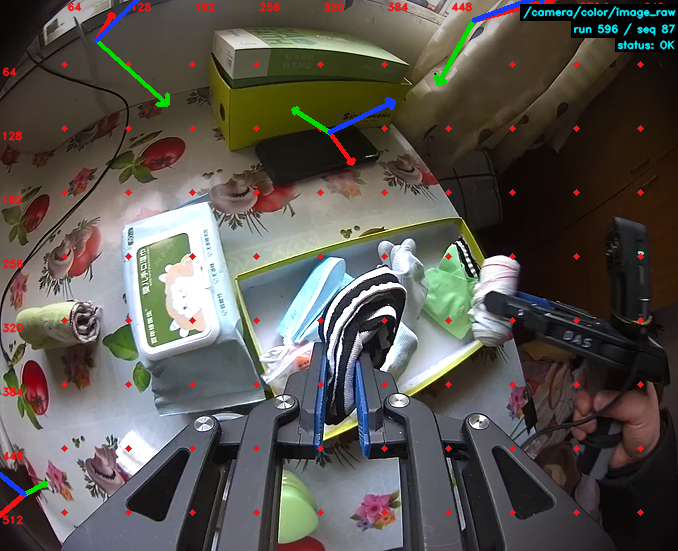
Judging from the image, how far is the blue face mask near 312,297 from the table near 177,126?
13.0 inches.

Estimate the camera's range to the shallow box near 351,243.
9.9 inches.

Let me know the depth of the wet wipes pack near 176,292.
6.2 inches.

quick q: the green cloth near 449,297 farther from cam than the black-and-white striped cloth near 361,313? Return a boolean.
True

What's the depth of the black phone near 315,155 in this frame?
12.0 inches.

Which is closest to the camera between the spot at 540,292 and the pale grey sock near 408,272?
The pale grey sock near 408,272.

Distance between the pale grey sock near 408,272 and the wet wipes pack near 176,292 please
7.4 inches.

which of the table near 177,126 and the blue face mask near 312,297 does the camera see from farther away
The table.

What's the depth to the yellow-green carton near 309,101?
10.6 inches.

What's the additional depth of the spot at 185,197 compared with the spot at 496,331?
2.1 inches.

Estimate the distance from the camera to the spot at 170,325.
5.9 inches.

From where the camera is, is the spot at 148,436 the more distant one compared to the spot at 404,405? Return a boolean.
True

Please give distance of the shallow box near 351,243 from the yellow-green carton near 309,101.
7.8 inches.

